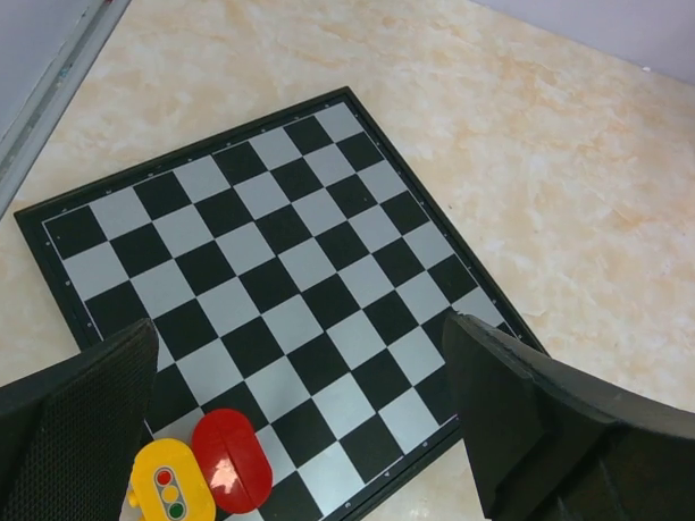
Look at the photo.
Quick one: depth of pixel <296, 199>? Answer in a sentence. Looking through the camera, pixel <296, 199> is about 42 cm away.
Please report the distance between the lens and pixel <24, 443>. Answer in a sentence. From the lens, pixel <24, 443> is about 7 cm away.
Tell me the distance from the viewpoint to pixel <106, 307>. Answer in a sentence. The z-distance from the camera to pixel <106, 307> is 34 cm.
